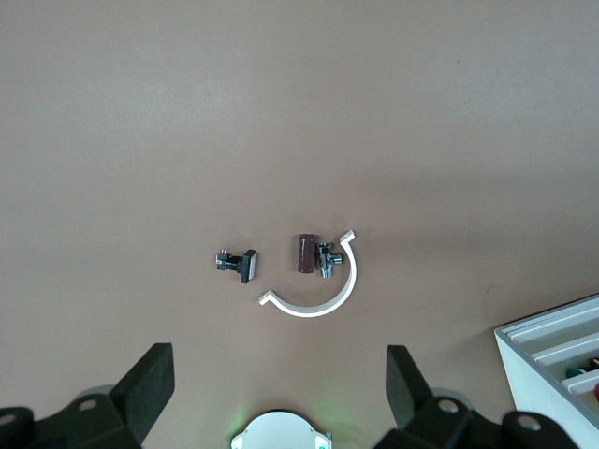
Tell me the distance from the viewpoint to the surface at (241, 239). [cm] -> approximately 61.1 centimetres
Depth to the surface at (449, 338), please. [cm] -> approximately 66.3 centimetres
Give me the depth of the surface at (387, 413). [cm] -> approximately 70.3 centimetres
Check whether the distance from the camera to the surface at (147, 224) exceeds 42 centimetres. (yes/no) -> yes
Could you tell me how far apart the surface at (50, 371) and the surface at (306, 127) really are in cm? -> approximately 64.9 centimetres
How far away from the viewer does the surface at (460, 89) sit in cm? -> approximately 55.3 centimetres
What's the z-distance of the surface at (306, 127) from the camera in cm? -> approximately 56.5 centimetres
At what distance from the camera does the surface at (50, 371) appear in cm? -> approximately 67.2 centimetres
